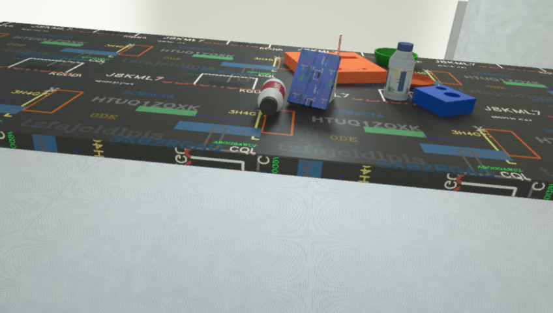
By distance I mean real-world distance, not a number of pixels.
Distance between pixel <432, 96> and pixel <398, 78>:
8 centimetres
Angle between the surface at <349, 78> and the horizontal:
90 degrees
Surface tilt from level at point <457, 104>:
89 degrees
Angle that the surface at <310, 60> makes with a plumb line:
31 degrees
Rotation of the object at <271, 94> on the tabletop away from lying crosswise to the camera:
85 degrees
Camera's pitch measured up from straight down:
63 degrees
